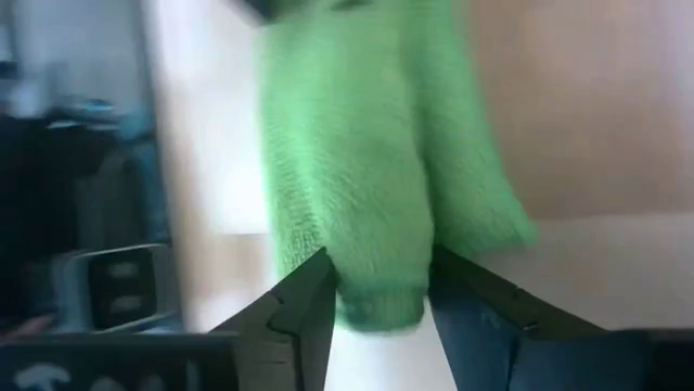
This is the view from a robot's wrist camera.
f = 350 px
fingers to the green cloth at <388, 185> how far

The fingertips are 0.027 m from the green cloth at <388, 185>.

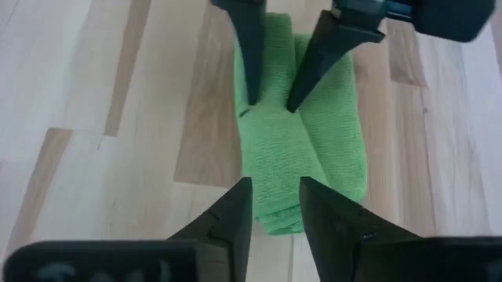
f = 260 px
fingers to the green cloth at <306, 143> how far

The fingertips are 0.094 m from the green cloth at <306, 143>.

